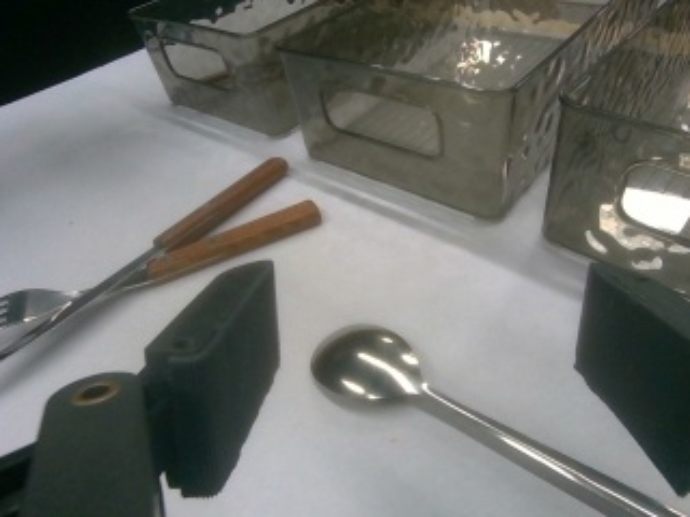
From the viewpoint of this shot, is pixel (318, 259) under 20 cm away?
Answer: No
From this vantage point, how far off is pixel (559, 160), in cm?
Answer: 20.0 cm
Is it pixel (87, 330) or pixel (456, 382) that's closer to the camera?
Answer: Pixel (456, 382)
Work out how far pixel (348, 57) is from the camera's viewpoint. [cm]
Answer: 33.1 cm
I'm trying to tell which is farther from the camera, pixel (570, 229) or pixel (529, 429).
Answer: Pixel (570, 229)
